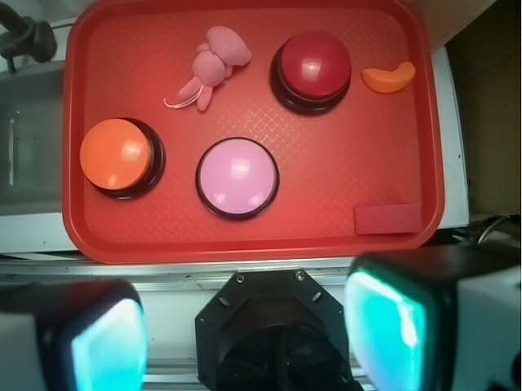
1. If the camera image were flipped horizontally, on which side of the pink plush toy would the red block at pixel (389, 219) appear, right or left?
Left.
2. Is a leftward sweep from the image centre the one that risks meeting the orange button at pixel (116, 155)?
Yes.
3. If you crop this photo a little at a time from the top edge, which of the red block at pixel (389, 219) or the orange button at pixel (116, 155) gets cut off first?
The orange button.
4. Would a person facing the camera see the orange button at pixel (116, 155) to the right of the red block at pixel (389, 219)?
Yes.
5. If the picture were reflected across its vertical centre line, is the pink plush toy then to the left or right of the red dome button at pixel (313, 66)?
Right.
